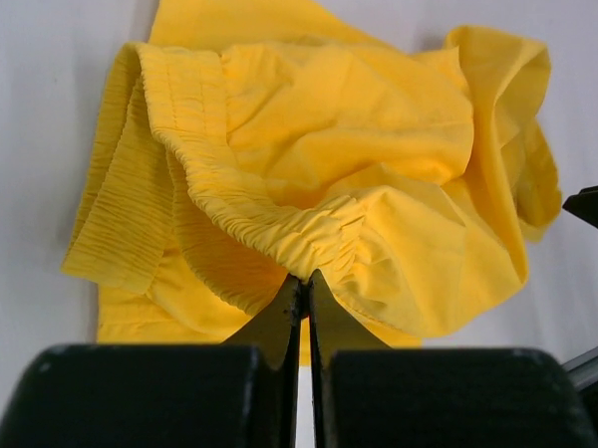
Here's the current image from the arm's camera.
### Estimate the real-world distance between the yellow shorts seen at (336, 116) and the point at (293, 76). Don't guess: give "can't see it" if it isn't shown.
3.9 cm.

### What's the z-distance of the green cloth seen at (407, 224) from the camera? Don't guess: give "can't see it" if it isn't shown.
can't see it

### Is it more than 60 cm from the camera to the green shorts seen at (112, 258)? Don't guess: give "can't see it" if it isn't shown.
can't see it

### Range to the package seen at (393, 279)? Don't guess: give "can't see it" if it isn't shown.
can't see it

